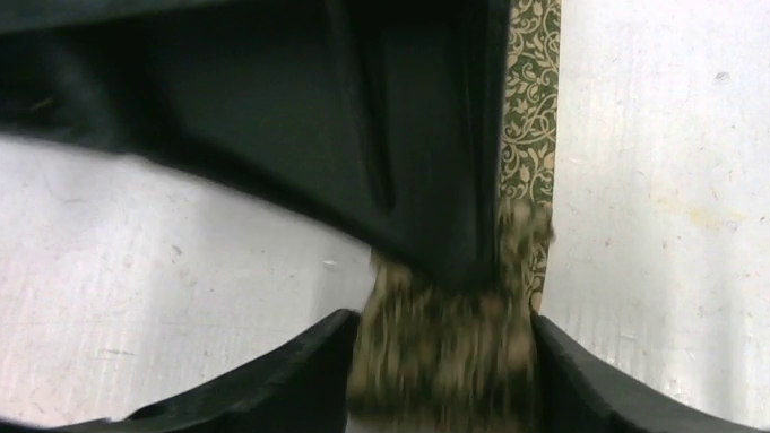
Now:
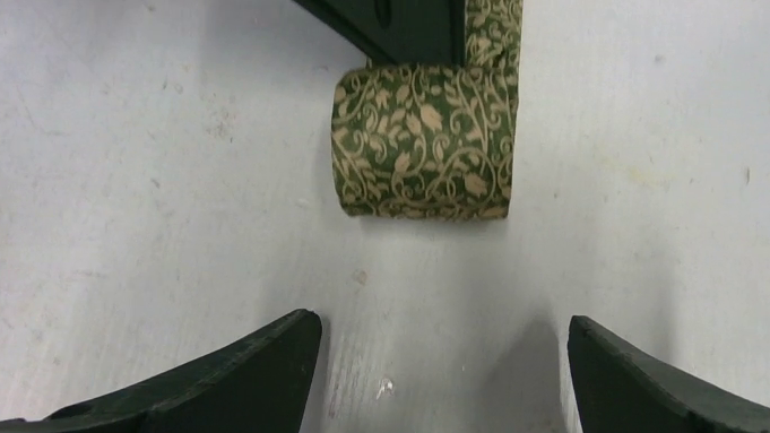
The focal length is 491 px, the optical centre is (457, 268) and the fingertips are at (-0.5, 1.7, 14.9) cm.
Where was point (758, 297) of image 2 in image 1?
out of view
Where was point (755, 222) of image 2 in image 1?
out of view
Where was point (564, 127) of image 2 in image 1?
[614, 163]
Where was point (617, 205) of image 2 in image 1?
[678, 251]
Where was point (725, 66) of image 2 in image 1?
out of view
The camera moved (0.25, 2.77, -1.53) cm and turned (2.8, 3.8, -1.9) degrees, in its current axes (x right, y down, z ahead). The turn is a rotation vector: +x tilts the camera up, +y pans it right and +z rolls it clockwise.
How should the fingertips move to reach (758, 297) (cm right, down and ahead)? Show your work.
In image 1: out of view, so can't triangulate
Depth by eye ≈ 17.4 cm
Right of the camera ≈ 10.8 cm
Down from the camera ≈ 1.1 cm
From the fingertips = (right, down, depth) - fingertips = (10.8, 1.1, 17.4) - (-0.5, 1.7, 14.9) = (11.3, -0.6, 2.5) cm
Between the fingers? no
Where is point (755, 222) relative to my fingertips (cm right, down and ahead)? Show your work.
In image 1: out of view, so can't triangulate
Depth by eye ≈ 18.1 cm
Right of the camera = (x - centre x) · depth / focal length = (755 - 457) · 18.1 / 491 = 11.0 cm
Down from the camera = (y - centre y) · depth / focal length = (222 - 268) · 18.1 / 491 = -1.7 cm
From the fingertips = (right, down, depth) - fingertips = (11.0, -1.7, 18.1) - (-0.5, 1.7, 14.9) = (11.5, -3.4, 3.2) cm
Between the fingers? no
